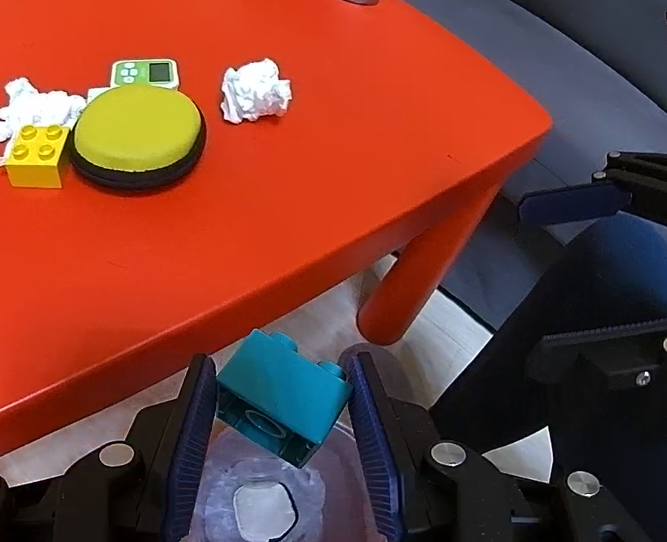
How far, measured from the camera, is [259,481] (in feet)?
1.770

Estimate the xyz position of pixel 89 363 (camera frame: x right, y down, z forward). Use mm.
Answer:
(-102, 40, 169)

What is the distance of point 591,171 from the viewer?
20.59 inches

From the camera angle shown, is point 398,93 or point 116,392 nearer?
point 116,392

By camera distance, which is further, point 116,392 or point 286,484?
point 286,484

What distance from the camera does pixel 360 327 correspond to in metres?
0.781

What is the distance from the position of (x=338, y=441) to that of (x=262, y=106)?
1.168 feet

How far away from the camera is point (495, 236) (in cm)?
73.4

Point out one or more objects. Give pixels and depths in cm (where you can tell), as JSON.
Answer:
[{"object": "yellow round case", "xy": [138, 139], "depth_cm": 21.3}, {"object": "clear plastic bin", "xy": [289, 530]}, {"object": "teal toy brick", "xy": [281, 396], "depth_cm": 11.1}, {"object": "yellow brick", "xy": [38, 155], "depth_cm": 19.8}]

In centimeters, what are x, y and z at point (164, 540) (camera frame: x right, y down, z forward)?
(-2.7, 4.6, 6.3)

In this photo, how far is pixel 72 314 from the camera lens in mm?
178

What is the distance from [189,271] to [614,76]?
0.987m

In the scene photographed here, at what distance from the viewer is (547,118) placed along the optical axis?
423mm

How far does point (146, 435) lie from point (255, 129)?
0.768ft

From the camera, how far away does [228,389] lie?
0.357 feet

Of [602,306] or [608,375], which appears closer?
[608,375]

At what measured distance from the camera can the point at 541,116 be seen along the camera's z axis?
0.421 m

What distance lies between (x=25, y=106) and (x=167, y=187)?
109 millimetres
